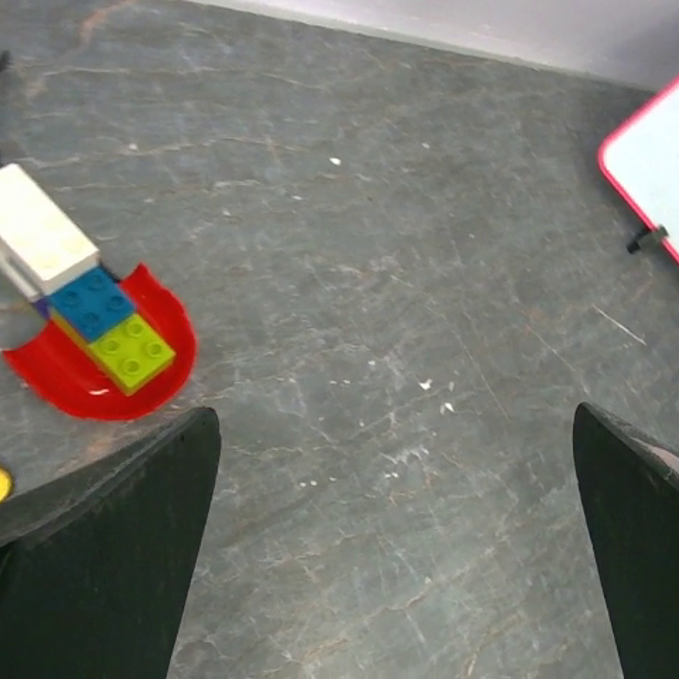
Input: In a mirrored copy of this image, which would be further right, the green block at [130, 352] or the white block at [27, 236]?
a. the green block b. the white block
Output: b.
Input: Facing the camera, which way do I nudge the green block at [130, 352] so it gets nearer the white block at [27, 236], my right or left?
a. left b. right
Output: b.
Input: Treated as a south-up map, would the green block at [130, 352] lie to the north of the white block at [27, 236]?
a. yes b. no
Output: a.
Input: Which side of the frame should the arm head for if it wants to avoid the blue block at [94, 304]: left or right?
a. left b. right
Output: b.
